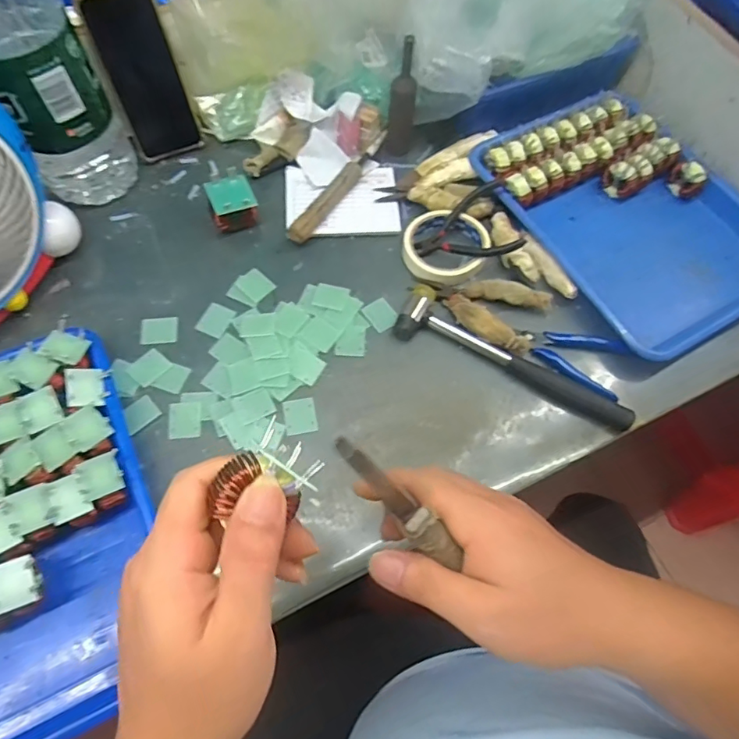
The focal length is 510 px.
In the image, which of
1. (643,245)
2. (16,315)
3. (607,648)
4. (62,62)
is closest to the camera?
(607,648)

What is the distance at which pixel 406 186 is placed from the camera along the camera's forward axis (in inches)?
24.01

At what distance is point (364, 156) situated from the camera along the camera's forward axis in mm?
622

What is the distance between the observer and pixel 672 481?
1.197 metres

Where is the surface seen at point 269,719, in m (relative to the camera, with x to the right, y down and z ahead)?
(-0.090, 0.313, 0.456)

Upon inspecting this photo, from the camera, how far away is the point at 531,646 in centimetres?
25.2

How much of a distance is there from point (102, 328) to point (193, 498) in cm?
36.9

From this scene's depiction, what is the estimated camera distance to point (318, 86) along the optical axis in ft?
2.055

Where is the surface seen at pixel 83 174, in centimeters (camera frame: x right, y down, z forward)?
(-33.2, -22.7, 59.3)

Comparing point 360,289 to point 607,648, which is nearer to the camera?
point 607,648

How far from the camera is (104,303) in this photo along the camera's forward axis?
0.549m

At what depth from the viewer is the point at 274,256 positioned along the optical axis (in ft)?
1.887

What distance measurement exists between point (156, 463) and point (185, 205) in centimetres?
31.0

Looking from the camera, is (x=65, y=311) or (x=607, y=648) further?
(x=65, y=311)

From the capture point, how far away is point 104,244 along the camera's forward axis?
578 millimetres

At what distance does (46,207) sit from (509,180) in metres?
0.496

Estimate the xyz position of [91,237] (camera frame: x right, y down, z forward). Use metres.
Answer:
(-0.315, -0.150, 0.578)

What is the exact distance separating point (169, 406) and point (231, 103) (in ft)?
1.267

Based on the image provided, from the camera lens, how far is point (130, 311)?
0.544 meters

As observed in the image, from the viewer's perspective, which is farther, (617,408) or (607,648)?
(617,408)

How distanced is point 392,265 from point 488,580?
394 mm

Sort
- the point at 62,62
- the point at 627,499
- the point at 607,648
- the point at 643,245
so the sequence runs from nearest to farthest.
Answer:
1. the point at 607,648
2. the point at 62,62
3. the point at 643,245
4. the point at 627,499

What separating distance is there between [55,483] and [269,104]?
1.572 ft
